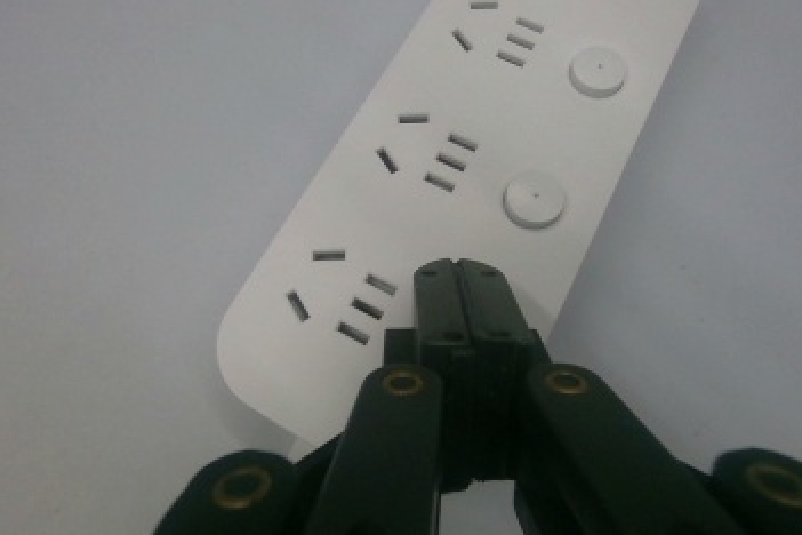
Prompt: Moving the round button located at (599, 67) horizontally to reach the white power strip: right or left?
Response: Left

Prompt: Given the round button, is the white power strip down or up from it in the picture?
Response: Down

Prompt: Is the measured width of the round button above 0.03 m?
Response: No

